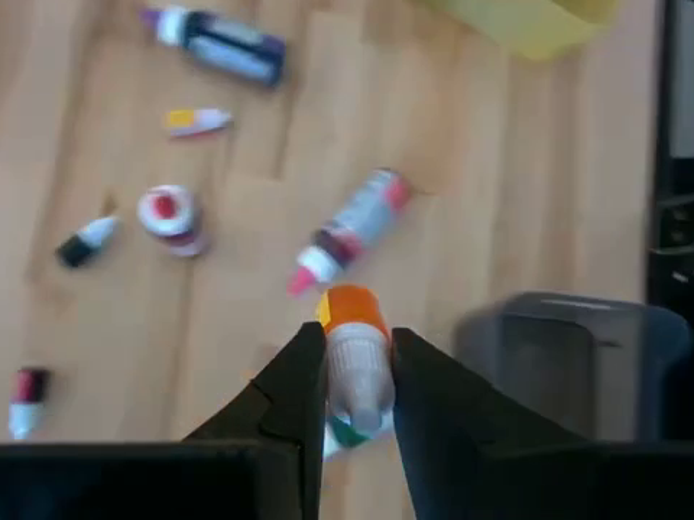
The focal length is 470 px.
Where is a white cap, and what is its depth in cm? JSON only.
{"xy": [362, 390], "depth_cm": 9.3}
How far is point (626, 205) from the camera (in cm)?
40.8
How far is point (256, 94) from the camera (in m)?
0.38
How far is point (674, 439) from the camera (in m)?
0.39
